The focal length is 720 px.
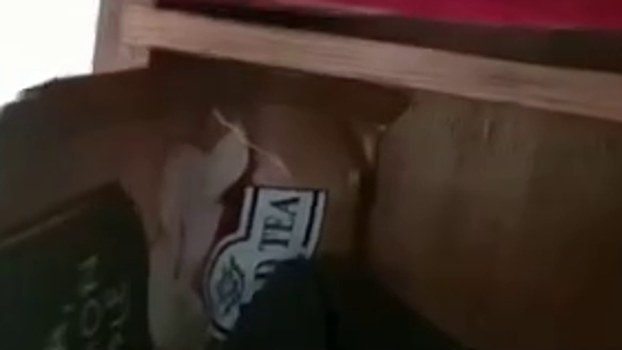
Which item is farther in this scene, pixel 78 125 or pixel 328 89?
pixel 328 89

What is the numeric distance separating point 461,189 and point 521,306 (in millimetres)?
19

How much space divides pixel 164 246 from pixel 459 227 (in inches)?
1.75

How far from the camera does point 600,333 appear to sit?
106 millimetres

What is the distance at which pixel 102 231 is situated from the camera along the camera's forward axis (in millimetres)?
89

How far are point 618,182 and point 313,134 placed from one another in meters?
0.043

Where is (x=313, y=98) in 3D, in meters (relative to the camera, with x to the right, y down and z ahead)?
(0.000, -0.011, 0.108)

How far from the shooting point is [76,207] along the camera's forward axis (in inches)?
3.36

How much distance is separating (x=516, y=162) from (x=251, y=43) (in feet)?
0.143

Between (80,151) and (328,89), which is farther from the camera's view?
(328,89)

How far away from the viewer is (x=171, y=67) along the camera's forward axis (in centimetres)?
9.6

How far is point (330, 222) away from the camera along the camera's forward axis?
0.363ft

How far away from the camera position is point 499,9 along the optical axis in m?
0.086

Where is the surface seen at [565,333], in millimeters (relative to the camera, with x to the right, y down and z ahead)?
(36, 23, 108)

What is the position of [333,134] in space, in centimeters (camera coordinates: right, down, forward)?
(0.3, -0.6, 11.0)

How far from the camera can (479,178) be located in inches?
4.30

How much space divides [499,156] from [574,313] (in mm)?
25

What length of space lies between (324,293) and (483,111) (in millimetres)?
37

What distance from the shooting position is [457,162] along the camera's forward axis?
11.0 centimetres

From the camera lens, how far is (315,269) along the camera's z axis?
0.332 ft
